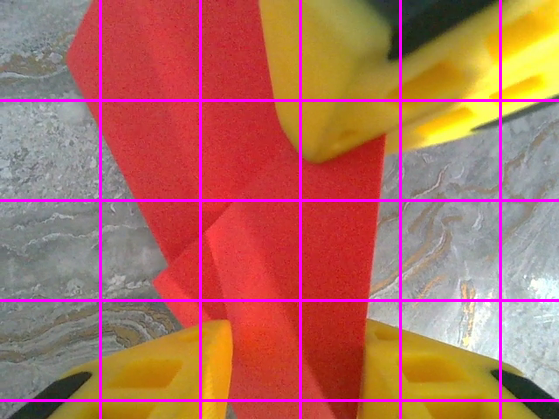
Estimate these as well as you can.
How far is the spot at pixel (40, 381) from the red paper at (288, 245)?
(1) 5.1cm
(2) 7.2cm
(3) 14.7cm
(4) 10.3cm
4
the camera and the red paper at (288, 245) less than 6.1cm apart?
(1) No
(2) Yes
1
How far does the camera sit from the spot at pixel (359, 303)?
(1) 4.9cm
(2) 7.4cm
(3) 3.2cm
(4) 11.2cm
2
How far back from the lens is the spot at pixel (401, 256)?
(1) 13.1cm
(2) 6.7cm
1
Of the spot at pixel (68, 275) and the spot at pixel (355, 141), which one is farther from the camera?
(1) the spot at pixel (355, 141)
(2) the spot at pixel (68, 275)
2
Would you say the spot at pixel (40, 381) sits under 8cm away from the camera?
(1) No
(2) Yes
1
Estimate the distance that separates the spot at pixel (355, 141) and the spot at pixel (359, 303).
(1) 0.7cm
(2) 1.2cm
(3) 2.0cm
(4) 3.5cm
4
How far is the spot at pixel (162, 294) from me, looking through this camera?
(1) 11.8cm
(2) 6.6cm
1
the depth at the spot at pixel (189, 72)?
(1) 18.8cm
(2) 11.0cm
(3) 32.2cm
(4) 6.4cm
2
